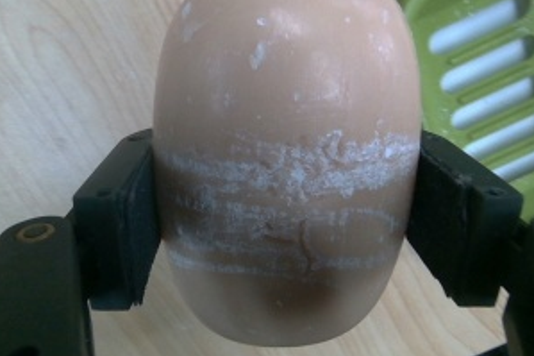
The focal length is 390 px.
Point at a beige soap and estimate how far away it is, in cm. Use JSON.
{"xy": [286, 102], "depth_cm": 7.0}
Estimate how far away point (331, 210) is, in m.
0.077
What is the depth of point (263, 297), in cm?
8.3
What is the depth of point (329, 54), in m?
0.070
